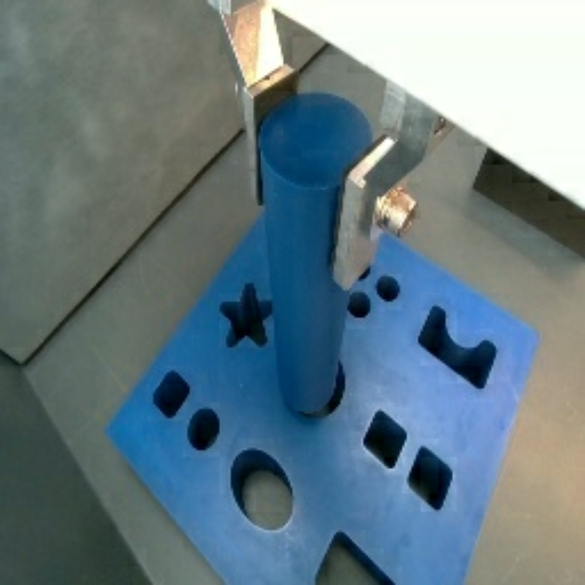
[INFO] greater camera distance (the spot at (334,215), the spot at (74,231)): spot at (74,231)
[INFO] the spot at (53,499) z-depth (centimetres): 24.7
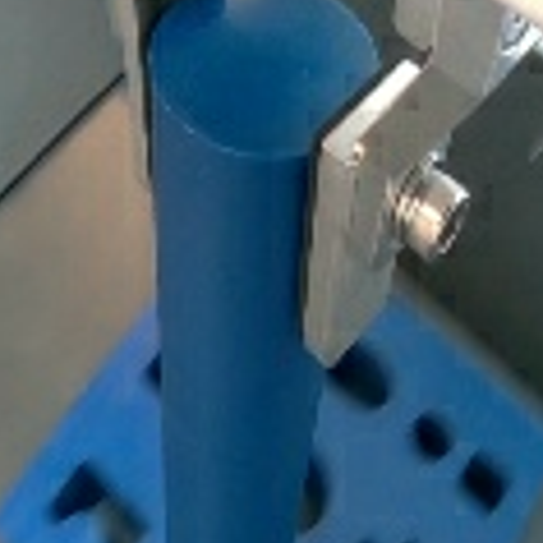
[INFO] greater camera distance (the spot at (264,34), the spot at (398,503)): spot at (398,503)
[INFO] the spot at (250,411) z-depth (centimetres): 15.9
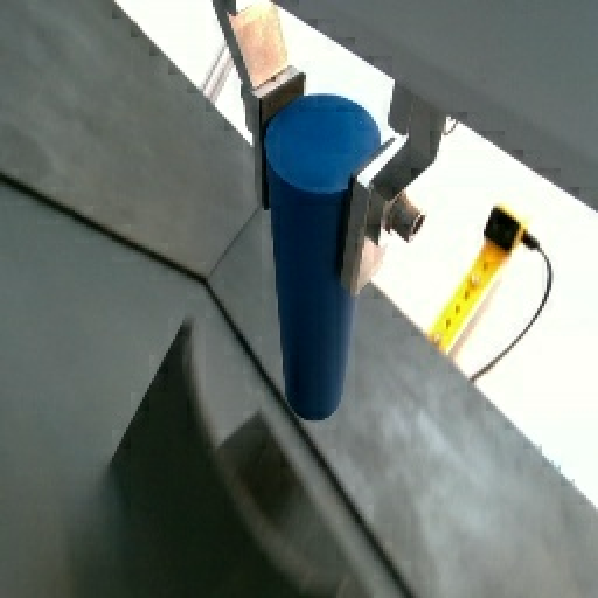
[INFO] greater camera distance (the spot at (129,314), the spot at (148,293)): spot at (148,293)
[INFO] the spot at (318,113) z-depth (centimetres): 13.1
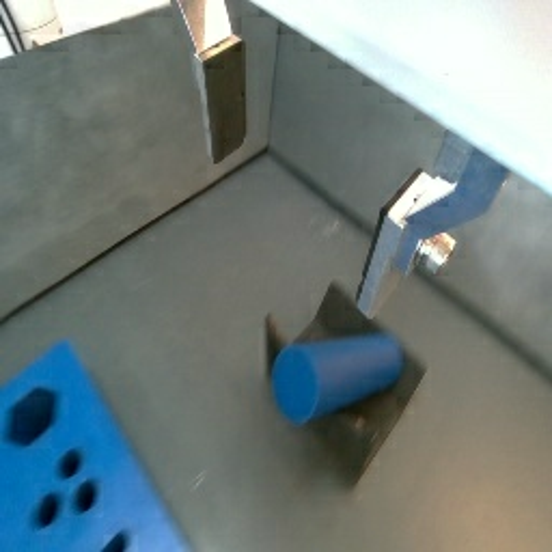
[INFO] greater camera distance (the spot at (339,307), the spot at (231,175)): spot at (231,175)
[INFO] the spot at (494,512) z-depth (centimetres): 29.3
